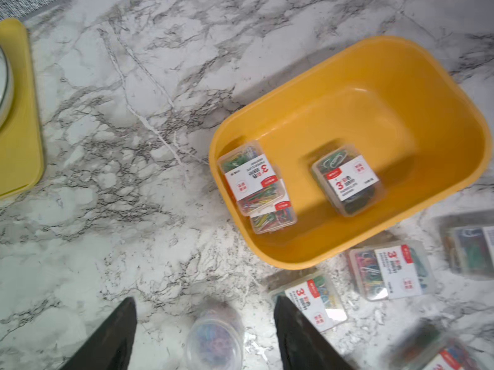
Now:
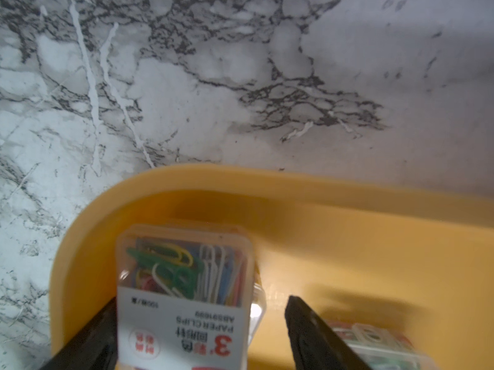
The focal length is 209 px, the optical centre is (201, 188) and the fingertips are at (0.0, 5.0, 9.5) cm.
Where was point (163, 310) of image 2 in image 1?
[241, 170]
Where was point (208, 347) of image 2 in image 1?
[261, 172]
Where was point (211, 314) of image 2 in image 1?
[255, 161]
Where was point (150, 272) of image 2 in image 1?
[229, 165]
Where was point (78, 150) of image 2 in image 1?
[178, 178]
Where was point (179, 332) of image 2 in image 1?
[250, 173]
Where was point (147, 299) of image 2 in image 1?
[235, 171]
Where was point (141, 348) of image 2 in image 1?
[242, 189]
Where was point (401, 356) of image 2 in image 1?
[338, 149]
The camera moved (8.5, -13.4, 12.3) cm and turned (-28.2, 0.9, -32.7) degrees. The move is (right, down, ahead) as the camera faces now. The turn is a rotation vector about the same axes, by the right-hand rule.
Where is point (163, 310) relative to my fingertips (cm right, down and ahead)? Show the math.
Same point in image 1: (241, 170)
Lens distortion: small
Corrected for the turn = (241, 170) rotated by (28.2, -0.9, 32.7) degrees = (279, 89)
Shift in y = 89 − 310 = -221 px
Pixels from centre = 89 − 188 = -99 px
Depth = (focal length × move down − pixels from centre × move ahead) / shift = (209 × (-13.4) − (-99) × 12.3) / (-221) = (-2800.6 − (-1217.7)) / (-221) = -1582.9 / (-221) = 7.2 cm
Right of the camera ≈ -1.3 cm
Down from the camera ≈ 3.9 cm
From the fingertips = (right, down, depth) − fingertips = (-1.3, 3.9, 7.2) − (0.0, 5.0, 9.5) = (-1.3, -1.1, -2.3) cm
Between the fingers? no
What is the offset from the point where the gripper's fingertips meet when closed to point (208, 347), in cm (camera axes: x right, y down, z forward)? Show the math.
Same point in image 1: (261, 172)
Lens distortion: small
Corrected for the turn = (261, 172) rotated by (28.2, -0.9, 32.7) degrees = (295, 104)
Shift in y = 104 − 347 = -243 px
Pixels from centre = 104 − 188 = -84 px
Depth = (focal length × move down − pixels from centre × move ahead) / shift = (209 × (-13.4) − (-84) × 12.3) / (-243) = (-2800.6 − (-1033.2)) / (-243) = -1767.4 / (-243) = 7.3 cm
Right of the camera ≈ 0.2 cm
Down from the camera ≈ 5.2 cm
From the fingertips = (right, down, depth) − fingertips = (0.2, 5.2, 7.3) − (0.0, 5.0, 9.5) = (0.2, 0.2, -2.2) cm
Between the fingers? yes
